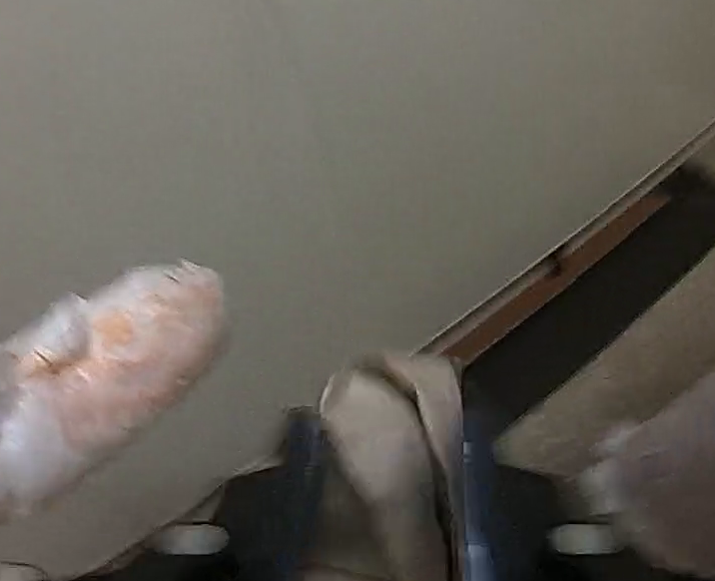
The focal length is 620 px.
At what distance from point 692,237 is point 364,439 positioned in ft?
3.07

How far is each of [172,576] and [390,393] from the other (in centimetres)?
6.1

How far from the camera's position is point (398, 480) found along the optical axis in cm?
10.9

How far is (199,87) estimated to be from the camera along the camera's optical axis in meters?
0.42

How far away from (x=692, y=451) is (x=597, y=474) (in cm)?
16.6

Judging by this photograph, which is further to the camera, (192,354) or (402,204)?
(402,204)

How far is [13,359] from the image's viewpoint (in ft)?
0.51

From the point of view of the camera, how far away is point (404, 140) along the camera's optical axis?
0.56 metres

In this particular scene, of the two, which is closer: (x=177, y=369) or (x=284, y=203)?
(x=177, y=369)

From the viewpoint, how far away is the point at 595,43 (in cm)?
62.1

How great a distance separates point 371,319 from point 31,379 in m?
0.55

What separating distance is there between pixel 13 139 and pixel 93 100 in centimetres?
6.1

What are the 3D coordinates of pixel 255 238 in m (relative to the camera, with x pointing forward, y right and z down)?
(0.529, -0.089, -0.045)

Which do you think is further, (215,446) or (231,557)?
(215,446)

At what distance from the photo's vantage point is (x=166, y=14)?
36.7cm

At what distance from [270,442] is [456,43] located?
496mm

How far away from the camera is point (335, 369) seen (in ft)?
2.34

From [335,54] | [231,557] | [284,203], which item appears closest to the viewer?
[231,557]

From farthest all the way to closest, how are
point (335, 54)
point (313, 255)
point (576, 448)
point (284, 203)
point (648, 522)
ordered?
point (576, 448) > point (313, 255) > point (284, 203) > point (335, 54) > point (648, 522)

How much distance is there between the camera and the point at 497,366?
2.747 feet

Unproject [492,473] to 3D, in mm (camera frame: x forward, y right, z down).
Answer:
(97, 22, 30)

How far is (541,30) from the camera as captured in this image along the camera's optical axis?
0.56 meters

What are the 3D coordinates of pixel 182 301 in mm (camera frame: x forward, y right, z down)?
(187, -55, 4)
